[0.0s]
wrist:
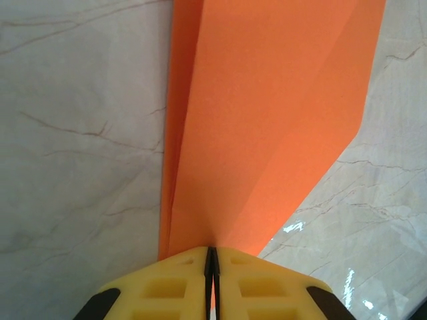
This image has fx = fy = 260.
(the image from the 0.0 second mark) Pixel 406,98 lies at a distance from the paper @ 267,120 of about 10.2 centimeters.
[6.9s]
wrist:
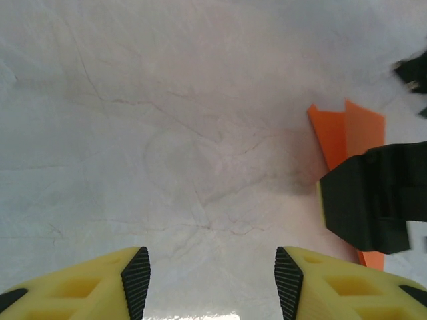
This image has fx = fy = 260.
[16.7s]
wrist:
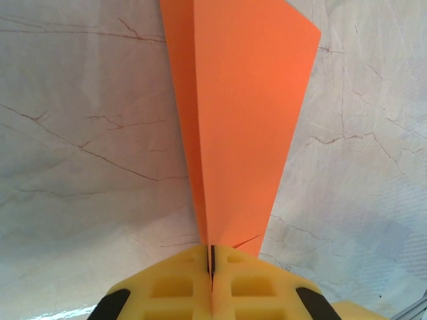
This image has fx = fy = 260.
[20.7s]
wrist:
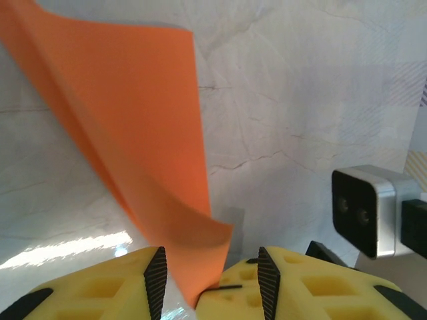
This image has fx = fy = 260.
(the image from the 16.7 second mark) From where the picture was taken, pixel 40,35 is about 7.0 centimeters away.
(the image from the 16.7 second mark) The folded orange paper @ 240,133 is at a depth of 11.6 centimeters.
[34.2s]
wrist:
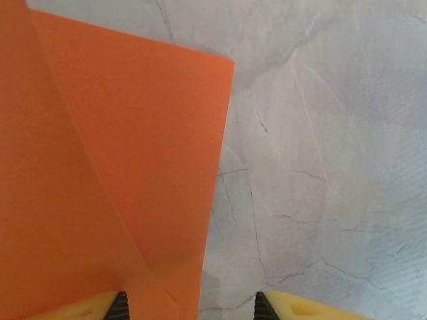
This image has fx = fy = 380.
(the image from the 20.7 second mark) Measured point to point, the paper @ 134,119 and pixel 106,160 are 2.1 centimeters apart.
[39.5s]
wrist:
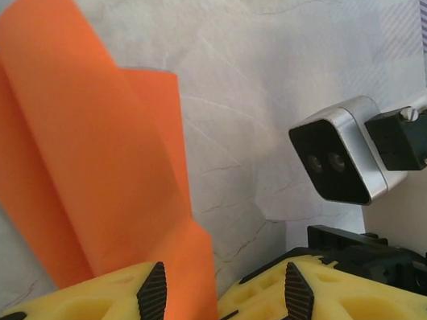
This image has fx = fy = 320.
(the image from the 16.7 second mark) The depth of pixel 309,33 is 12.0 centimeters.
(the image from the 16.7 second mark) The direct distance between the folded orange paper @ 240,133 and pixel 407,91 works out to 15.4 centimeters.
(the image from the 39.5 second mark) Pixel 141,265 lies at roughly 8.6 centimeters from the camera.
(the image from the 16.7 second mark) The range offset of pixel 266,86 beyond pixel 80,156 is 3.0 centimeters.
